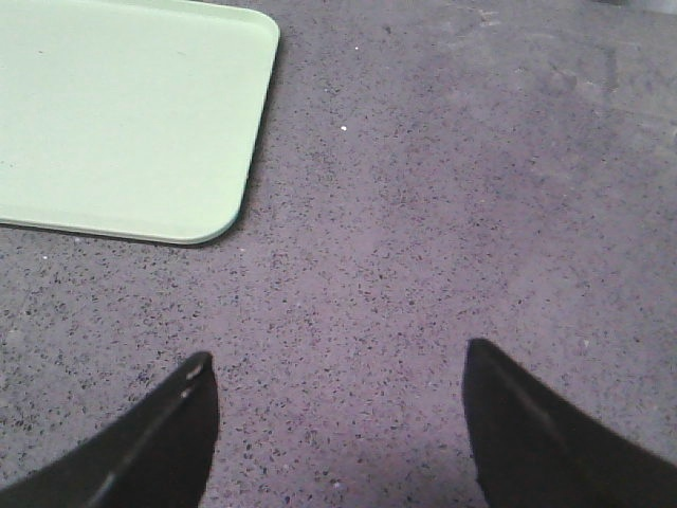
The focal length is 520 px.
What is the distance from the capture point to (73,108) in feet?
1.34

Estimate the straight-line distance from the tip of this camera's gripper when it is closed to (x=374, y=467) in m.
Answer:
0.19

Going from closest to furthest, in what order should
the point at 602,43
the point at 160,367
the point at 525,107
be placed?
the point at 160,367, the point at 525,107, the point at 602,43

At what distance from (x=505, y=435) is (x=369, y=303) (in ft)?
0.81

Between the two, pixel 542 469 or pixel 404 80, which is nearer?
pixel 542 469

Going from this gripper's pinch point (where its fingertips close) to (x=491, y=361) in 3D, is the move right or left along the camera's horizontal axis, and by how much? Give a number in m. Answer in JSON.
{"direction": "right", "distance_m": 0.027}

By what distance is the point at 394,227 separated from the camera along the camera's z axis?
37.6 centimetres

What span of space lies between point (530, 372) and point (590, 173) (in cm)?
19.3

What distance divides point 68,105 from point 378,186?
0.822ft

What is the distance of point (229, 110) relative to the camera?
16.75 inches

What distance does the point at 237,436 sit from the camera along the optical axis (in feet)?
0.93

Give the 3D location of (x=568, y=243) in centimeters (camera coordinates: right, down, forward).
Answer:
(17.0, 0.2, 38.3)

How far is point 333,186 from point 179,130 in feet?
0.42

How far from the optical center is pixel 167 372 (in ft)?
0.98

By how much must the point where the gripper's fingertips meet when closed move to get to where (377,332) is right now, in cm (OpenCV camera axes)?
(2.3, 2.5, 21.0)

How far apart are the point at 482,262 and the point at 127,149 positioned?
273mm

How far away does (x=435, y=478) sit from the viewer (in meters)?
0.28

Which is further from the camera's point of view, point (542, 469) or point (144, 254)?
point (144, 254)

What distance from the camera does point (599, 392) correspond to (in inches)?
12.54

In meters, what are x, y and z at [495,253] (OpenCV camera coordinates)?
(0.114, 0.008, 0.371)

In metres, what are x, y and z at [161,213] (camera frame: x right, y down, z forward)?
(-0.120, -0.020, 0.360)

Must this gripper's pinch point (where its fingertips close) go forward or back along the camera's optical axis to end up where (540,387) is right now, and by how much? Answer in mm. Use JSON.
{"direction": "back", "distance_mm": 25}

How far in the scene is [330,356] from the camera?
315mm

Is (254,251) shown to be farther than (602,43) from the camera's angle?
No

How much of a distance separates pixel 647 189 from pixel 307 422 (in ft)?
1.08

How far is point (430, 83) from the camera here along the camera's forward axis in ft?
1.55

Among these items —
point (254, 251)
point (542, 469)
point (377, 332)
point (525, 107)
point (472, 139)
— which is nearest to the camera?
point (542, 469)
